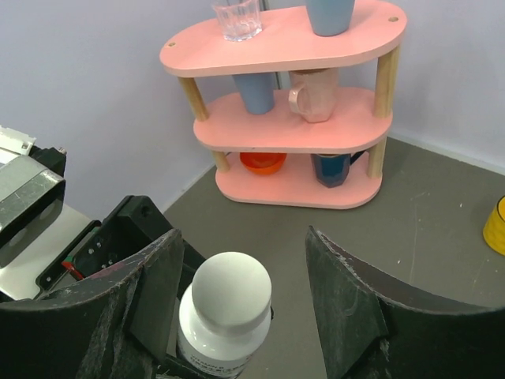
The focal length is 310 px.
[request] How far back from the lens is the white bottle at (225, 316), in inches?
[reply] Approximately 5.5 inches
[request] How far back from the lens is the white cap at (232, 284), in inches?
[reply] Approximately 5.8 inches
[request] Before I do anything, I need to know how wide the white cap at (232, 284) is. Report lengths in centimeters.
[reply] Approximately 3.7 centimeters
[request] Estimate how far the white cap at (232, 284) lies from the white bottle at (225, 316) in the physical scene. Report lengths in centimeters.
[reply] Approximately 1.5 centimeters
